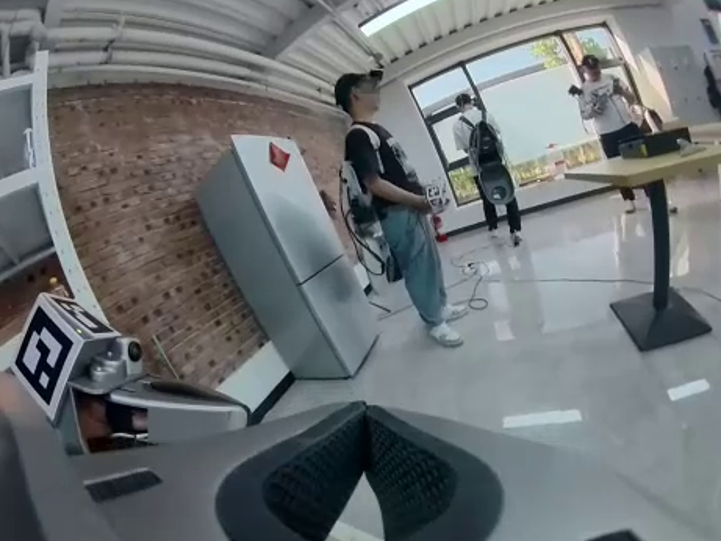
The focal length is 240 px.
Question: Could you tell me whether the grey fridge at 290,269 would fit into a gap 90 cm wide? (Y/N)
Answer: Y.

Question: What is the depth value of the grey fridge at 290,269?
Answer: 114.9 cm.

